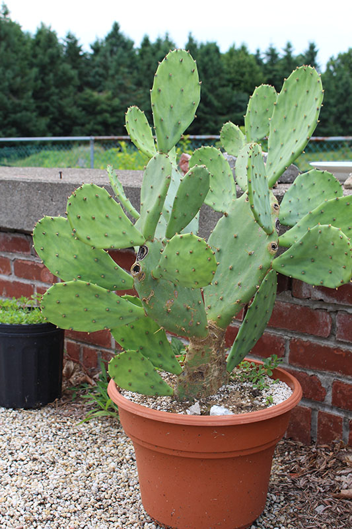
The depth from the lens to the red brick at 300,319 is 2.09 meters.
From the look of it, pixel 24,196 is 2.63 meters from the camera.
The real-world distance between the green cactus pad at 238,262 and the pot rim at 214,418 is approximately 0.34 meters.
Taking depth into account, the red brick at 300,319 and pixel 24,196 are 1.03 meters apart.
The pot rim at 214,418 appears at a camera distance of 1.64 meters.
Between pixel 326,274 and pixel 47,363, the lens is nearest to pixel 326,274.
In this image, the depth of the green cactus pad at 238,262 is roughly 1.76 meters.
